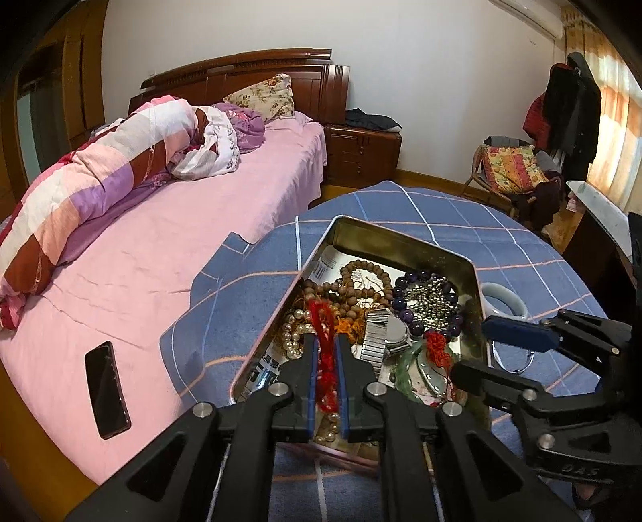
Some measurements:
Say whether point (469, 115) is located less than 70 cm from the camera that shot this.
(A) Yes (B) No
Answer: B
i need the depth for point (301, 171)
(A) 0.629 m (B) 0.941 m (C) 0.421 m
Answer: B
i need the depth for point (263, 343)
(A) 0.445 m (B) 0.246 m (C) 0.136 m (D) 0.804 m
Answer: C
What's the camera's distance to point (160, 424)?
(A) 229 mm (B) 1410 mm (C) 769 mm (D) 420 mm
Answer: A
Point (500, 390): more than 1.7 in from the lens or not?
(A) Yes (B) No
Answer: A
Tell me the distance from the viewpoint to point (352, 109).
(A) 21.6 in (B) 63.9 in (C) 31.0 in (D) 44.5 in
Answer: B
